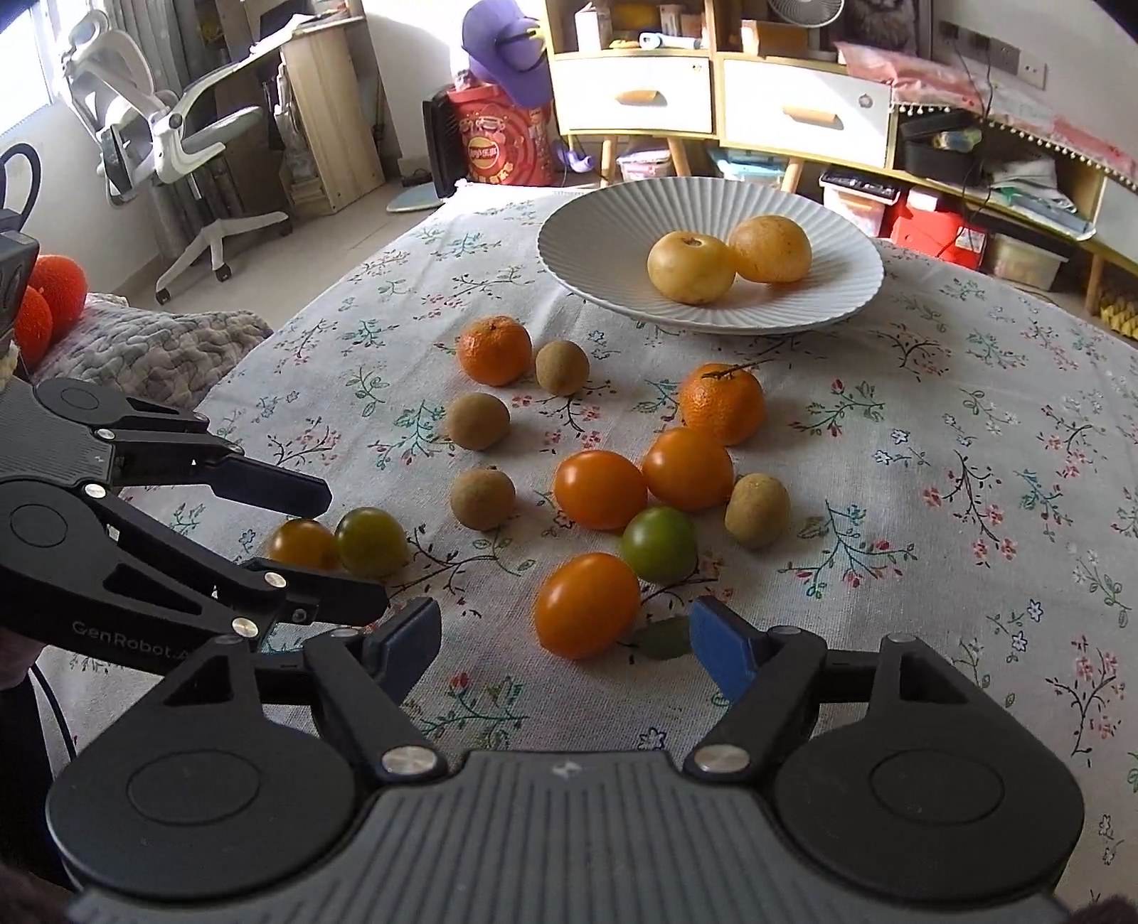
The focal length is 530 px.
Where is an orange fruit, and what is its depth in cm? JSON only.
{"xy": [725, 406], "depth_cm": 20.8}
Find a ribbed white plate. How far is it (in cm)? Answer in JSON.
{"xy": [598, 239], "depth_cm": 31.5}
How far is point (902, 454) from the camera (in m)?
0.200
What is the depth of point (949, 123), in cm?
64.6
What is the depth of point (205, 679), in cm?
6.8
